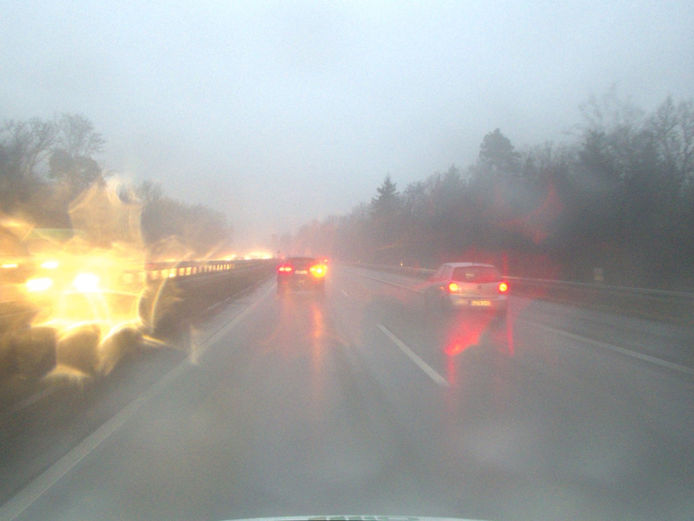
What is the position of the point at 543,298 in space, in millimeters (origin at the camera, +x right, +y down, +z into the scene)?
(4478, 824, 16125)

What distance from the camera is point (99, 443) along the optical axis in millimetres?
5814

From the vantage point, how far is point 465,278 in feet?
53.7

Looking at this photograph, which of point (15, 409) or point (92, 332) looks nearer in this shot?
point (15, 409)

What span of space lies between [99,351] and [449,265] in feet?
31.6

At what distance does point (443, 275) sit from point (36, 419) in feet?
36.7

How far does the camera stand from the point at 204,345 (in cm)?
1194

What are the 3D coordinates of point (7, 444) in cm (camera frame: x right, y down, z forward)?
(-292, 150, 595)

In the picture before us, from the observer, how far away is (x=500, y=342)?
16.2 metres

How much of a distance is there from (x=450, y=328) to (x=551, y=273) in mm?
2640

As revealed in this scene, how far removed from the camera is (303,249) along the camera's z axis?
84.7 ft

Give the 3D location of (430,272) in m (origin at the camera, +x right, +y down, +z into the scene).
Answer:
(1.95, 0.28, 16.41)

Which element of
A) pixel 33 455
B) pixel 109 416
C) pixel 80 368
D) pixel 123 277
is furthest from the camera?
pixel 123 277

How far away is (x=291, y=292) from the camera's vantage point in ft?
84.7

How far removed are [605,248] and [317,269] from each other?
33.1 feet

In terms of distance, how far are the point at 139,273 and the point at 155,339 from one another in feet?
16.0

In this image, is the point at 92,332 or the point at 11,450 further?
the point at 92,332

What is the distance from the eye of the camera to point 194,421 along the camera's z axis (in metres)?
6.48

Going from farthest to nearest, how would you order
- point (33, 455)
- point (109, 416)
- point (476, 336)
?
point (476, 336) > point (109, 416) > point (33, 455)

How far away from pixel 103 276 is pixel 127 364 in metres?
4.06

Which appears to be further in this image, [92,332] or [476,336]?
[476,336]

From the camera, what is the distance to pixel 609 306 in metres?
22.6

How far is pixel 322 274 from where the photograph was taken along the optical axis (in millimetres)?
25931
